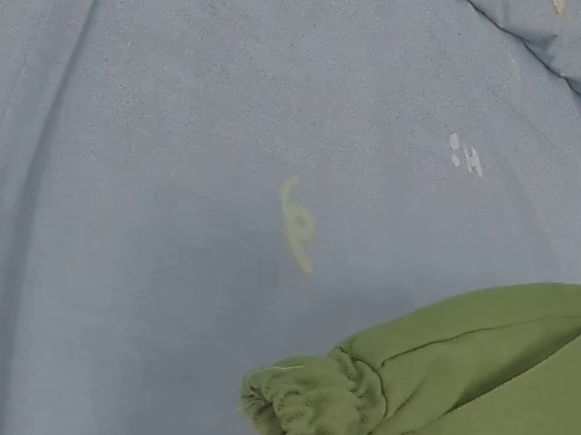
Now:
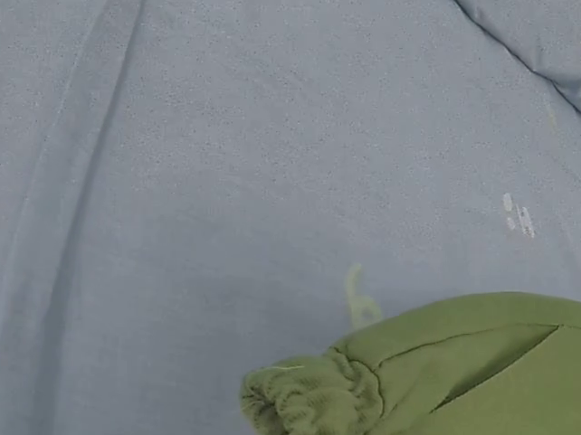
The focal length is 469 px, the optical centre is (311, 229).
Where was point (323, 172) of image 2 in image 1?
[266, 100]
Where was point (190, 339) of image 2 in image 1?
[138, 225]
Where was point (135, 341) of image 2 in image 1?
[92, 222]
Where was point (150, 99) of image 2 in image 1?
[114, 35]
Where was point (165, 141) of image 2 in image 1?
[125, 68]
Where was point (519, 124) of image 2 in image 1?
[476, 74]
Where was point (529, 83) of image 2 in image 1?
[494, 39]
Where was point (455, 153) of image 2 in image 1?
[402, 94]
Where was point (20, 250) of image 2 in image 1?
[3, 147]
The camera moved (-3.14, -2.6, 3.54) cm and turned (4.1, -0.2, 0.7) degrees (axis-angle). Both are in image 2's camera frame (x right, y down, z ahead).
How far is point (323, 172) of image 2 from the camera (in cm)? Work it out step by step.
Same point in image 1: (266, 100)
Lens distortion: small
Without the rotation = (266, 100) rotated by (-4.1, 0.2, -0.7) degrees = (267, 136)
Disparity in x = 267 - 323 = -56 px
Pixels from centre = 267 - 311 = -44 px
Depth = (focal length * move right - pixels from centre * move ahead) / disparity = (469 * (-3.14) - (-44) * 3.54) / (-56) = (-1472.66 - (-155.76)) / (-56) = -1316.9 / (-56) = 23.5 cm
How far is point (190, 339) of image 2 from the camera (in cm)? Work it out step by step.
Same point in image 1: (138, 225)
Lens distortion: too large to triangulate
Estimated depth ≈ 16.1 cm
